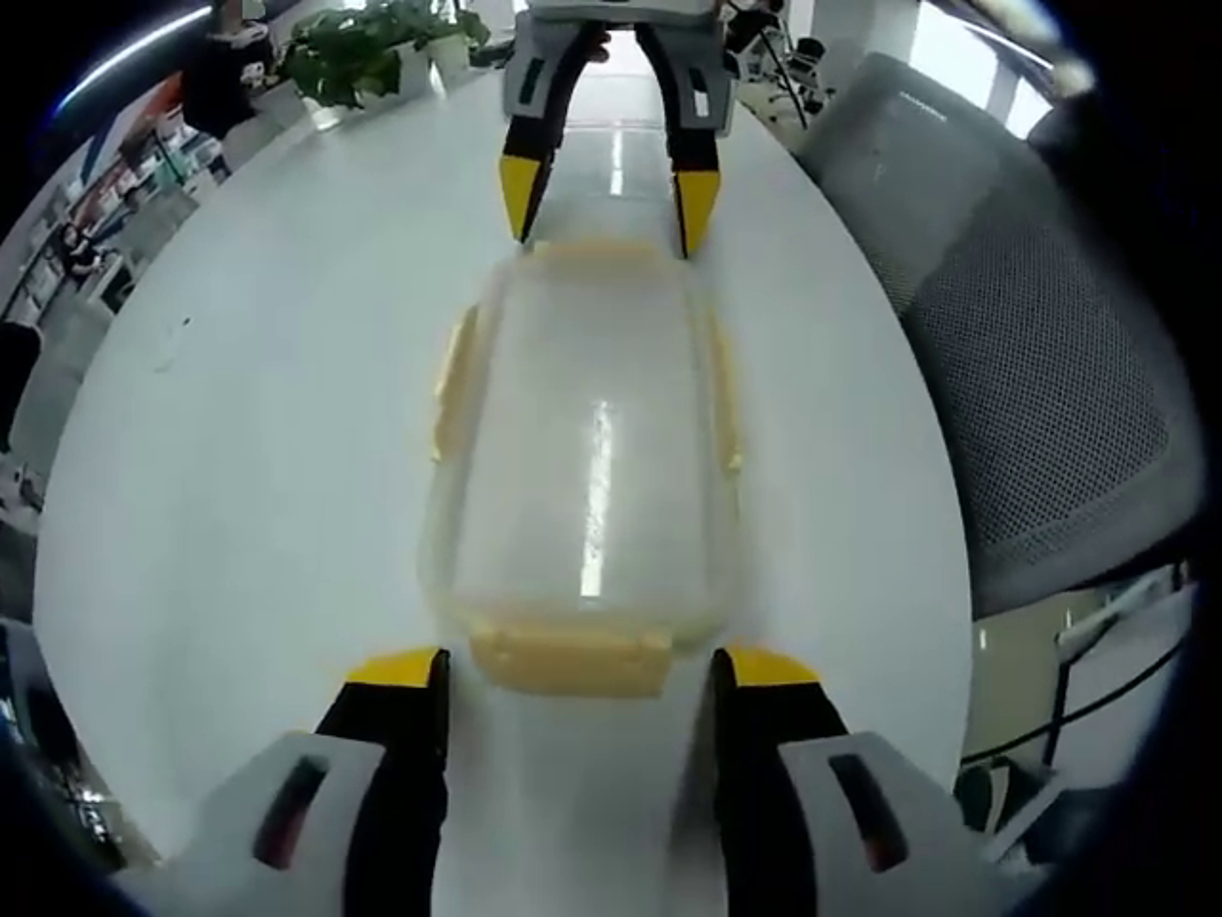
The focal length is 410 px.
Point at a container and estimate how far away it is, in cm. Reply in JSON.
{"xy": [579, 553], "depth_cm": 13.8}
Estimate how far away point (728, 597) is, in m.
0.130
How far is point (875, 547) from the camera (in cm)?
13.4
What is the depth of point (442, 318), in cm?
18.5
